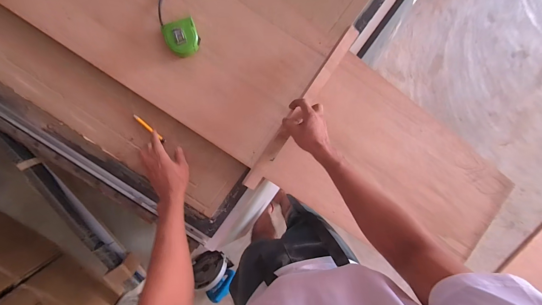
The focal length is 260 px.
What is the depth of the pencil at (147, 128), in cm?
62.2
